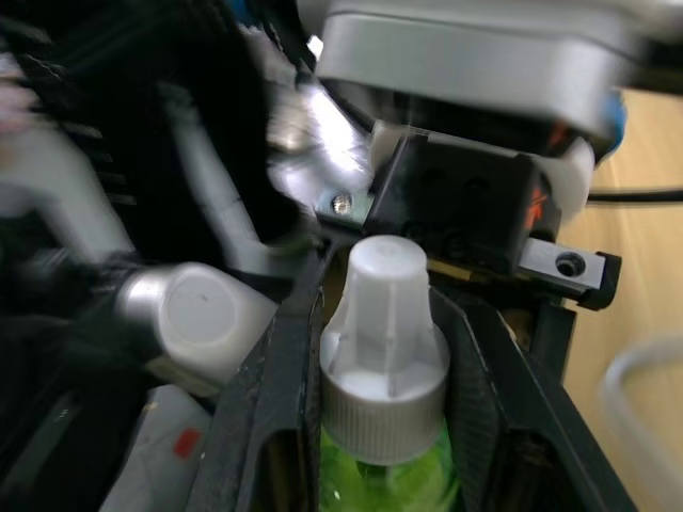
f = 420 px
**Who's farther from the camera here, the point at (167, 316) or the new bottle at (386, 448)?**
the point at (167, 316)

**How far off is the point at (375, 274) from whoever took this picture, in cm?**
~7.3 centimetres

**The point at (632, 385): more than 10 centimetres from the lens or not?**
yes

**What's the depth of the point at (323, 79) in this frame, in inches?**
~3.1 inches

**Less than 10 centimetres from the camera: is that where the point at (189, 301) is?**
no

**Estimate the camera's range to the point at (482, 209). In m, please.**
~0.100 metres

